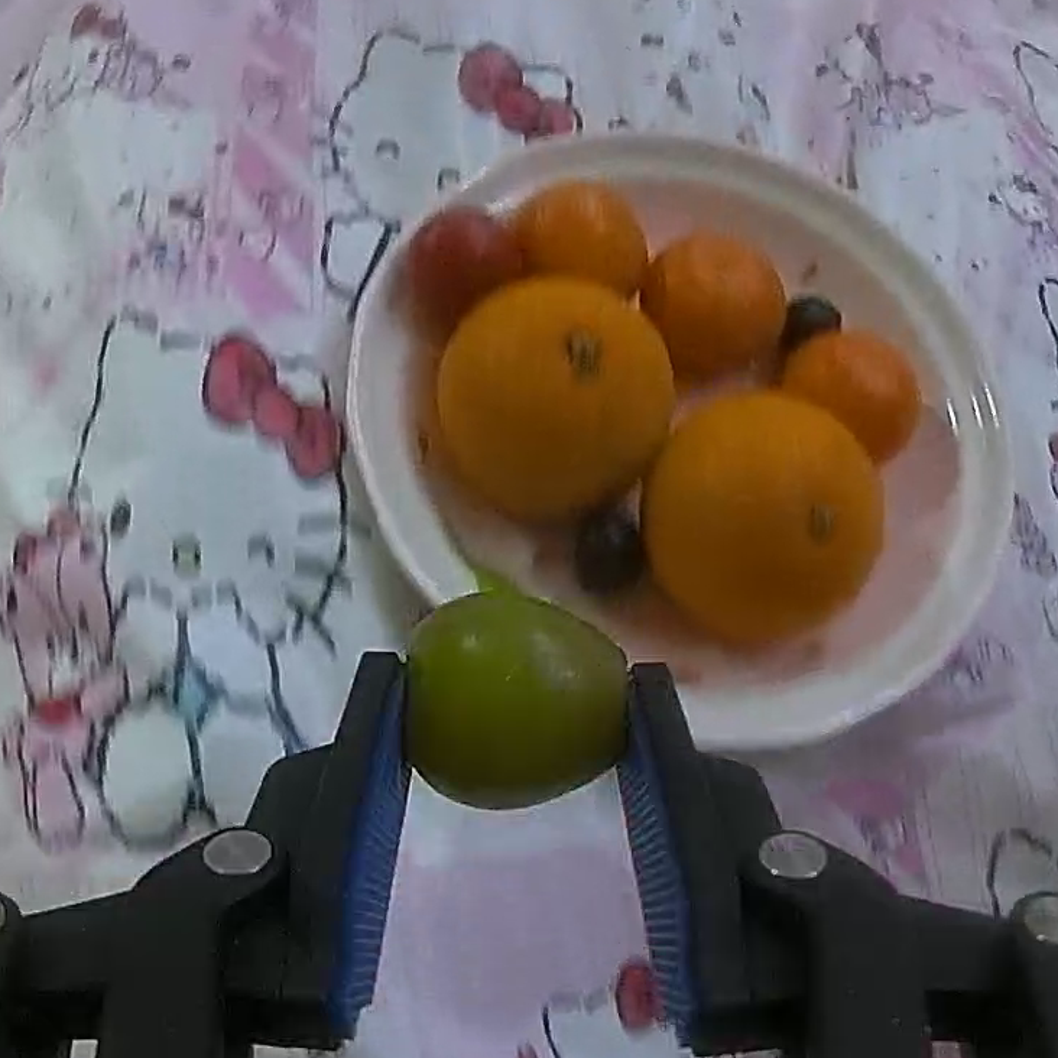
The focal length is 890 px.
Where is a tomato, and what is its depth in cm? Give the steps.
Position in the image: (469, 253)
Opposite edges: (412, 297), (505, 223)
Apparent size = √((505 − 412)² + (297 − 223)²) = 119 px
True size ≈ 3.3 cm
Distance from the camera = focal length × true size / apparent size = 890 × 3.3 / 119 = 24.7 cm
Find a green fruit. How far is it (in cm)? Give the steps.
Position in the image: (516, 691)
Opposite edges: (406, 700), (625, 700)
Apparent size = 625 − 406 = 219 px
True size ≈ 2.8 cm
Distance from the camera = focal length × true size / apparent size = 890 × 2.8 / 219 = 11.4 cm
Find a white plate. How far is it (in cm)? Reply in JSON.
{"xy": [950, 489], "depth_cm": 24.9}
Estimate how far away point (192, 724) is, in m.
0.192
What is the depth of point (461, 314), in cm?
24.2
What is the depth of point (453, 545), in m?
0.223
